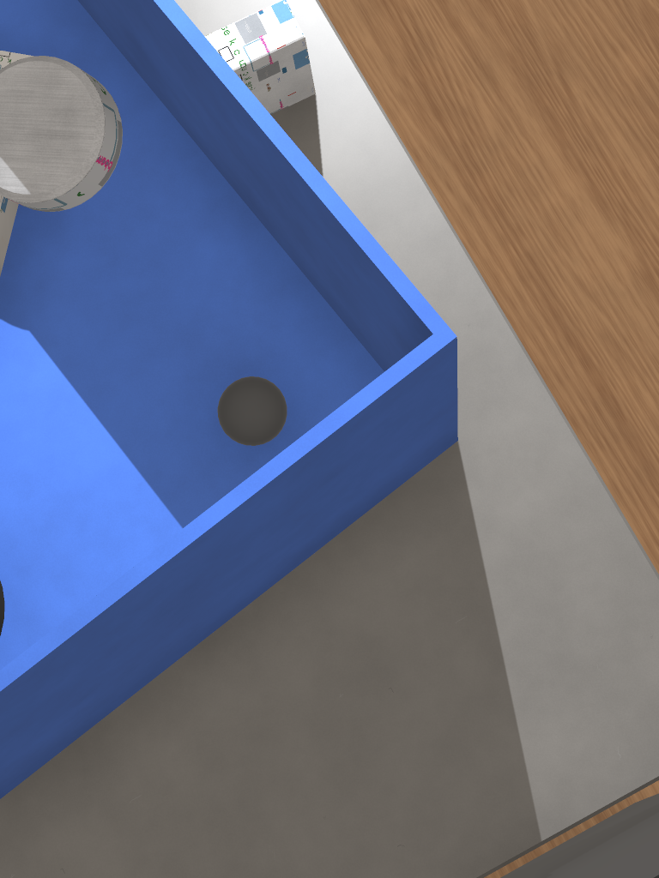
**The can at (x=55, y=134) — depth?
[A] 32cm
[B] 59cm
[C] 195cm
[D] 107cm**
[D] 107cm

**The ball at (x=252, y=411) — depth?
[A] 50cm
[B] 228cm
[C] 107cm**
[C] 107cm

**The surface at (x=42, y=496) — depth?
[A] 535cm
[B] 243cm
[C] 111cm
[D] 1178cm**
[C] 111cm

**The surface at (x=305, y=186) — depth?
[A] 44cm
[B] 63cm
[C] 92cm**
[C] 92cm

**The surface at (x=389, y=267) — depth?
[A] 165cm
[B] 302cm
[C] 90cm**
[C] 90cm

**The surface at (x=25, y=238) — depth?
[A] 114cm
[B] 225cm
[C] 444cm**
[A] 114cm

